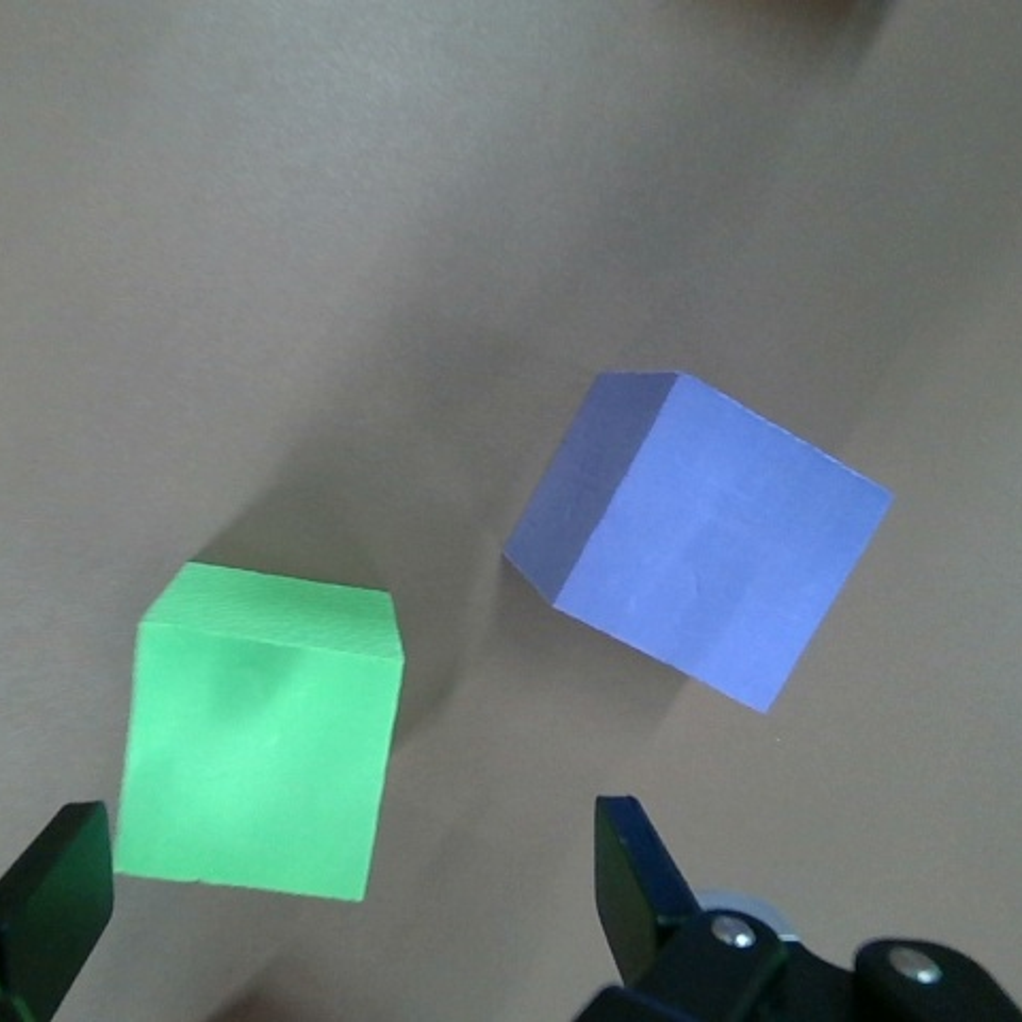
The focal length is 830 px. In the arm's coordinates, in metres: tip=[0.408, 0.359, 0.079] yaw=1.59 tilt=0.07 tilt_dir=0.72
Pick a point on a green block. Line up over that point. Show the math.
Green block: at (258, 727)
Spot straight below the gripper: (353, 770)
Gap right in the image ≈ -0.021 m
Gap up in the image ≈ 0.010 m
Image right, in the arm's axes = (cos(yaw), sin(yaw)) = (cos(1.59), sin(1.59)) = (-0.019, 1.000)
Image up, in the arm's axes = (-sin(yaw), cos(yaw)) = (-1.000, -0.019)
Move = gap right * image right + gap up * image up = -0.021 * (-0.019, 1.000) + 0.010 * (-1.000, -0.019) = (-0.010, -0.021) m
Goal = tip + move = (0.408, 0.359) + (-0.010, -0.021) = (0.398, 0.338) m
Distance to move = sqrt((-0.010)^2 + (-0.021)^2) = 0.023 m
Lined up already (within 0.02 m)? 0.023 >= 0.02, so no
